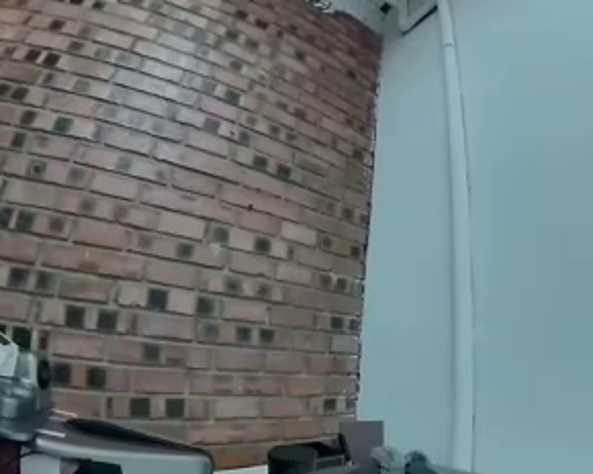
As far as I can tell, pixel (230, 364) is 721mm from the camera.
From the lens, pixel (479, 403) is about 461mm away.
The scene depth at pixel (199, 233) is 790mm.
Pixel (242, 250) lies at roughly 822mm from the camera.
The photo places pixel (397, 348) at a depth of 721mm.
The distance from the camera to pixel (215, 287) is 767mm.
